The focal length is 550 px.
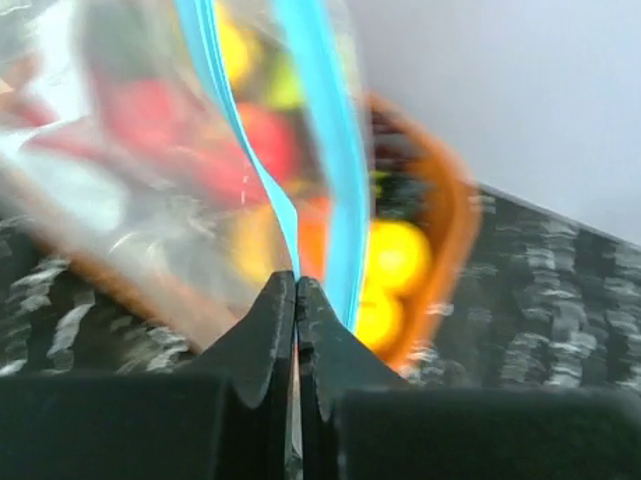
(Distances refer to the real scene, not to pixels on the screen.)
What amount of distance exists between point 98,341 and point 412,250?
0.991 ft

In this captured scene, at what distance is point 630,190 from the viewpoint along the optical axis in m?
0.755

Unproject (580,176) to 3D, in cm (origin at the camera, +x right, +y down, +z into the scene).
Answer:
(35.3, -8.7, 74.4)

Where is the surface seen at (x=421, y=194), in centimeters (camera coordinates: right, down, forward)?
(9.9, -4.5, 54.2)

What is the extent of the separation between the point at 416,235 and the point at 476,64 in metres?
0.216

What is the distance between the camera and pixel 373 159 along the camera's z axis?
508mm

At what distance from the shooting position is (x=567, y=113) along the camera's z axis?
643 mm

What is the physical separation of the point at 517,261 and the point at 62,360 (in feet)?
1.861

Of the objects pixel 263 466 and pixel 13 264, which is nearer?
pixel 263 466

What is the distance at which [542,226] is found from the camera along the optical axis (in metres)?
0.793

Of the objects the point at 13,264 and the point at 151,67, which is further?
the point at 13,264

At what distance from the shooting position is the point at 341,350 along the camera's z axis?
3.56 inches

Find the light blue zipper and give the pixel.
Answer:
[324,98]

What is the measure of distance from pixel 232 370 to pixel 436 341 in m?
0.590

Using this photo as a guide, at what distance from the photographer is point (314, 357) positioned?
8.7 centimetres

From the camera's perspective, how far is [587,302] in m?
0.762

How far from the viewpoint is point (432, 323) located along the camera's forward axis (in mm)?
652

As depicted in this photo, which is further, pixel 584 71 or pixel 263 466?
pixel 584 71
